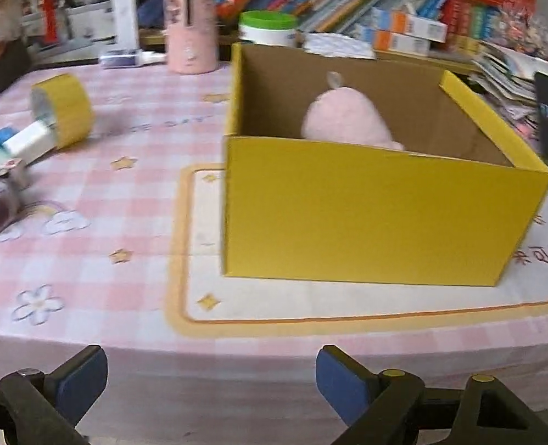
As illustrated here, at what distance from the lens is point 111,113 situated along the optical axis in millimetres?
509

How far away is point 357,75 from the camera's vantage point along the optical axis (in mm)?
420

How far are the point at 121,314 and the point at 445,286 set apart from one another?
0.259 m

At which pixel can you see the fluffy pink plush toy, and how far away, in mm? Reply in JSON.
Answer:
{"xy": [347, 120], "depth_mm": 384}

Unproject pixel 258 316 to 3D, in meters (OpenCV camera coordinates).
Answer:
(-0.010, 0.065, 0.281)

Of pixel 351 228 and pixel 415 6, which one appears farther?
pixel 415 6

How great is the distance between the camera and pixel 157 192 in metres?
0.378

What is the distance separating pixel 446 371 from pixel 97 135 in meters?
0.448

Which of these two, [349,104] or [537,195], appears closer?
[537,195]

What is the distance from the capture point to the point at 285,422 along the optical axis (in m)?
0.303

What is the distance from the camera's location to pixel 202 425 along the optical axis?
0.979 ft

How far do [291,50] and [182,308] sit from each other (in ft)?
0.923

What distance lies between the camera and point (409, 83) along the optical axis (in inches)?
16.93

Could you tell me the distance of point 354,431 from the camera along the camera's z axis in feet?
0.223

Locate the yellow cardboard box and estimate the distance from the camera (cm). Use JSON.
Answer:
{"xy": [362, 214], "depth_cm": 27.5}

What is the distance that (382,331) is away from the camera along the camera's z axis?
282mm

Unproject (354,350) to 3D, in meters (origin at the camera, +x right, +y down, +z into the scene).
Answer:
(0.057, 0.085, 0.268)

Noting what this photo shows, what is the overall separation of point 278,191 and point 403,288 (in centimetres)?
13.6

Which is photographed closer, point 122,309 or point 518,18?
point 122,309
